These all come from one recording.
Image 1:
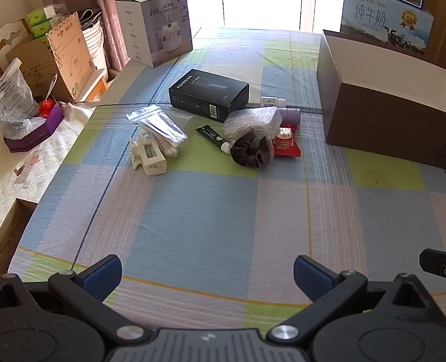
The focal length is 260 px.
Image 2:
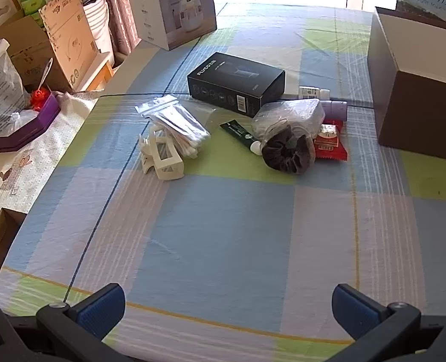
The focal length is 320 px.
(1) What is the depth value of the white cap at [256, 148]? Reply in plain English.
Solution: Roughly 39.0 centimeters.
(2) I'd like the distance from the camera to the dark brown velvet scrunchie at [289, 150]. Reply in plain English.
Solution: About 35.5 centimeters from the camera.
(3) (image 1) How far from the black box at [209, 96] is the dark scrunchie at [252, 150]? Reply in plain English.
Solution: Approximately 14.0 centimeters.
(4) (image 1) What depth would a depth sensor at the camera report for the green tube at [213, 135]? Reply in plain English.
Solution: That's 41.4 centimeters.
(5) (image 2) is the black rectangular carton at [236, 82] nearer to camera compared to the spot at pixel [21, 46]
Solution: Yes.
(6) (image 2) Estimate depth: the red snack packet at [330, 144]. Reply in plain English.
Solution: Around 37.3 centimeters.
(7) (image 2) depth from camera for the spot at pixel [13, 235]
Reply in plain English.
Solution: I'd estimate 60.9 centimeters.
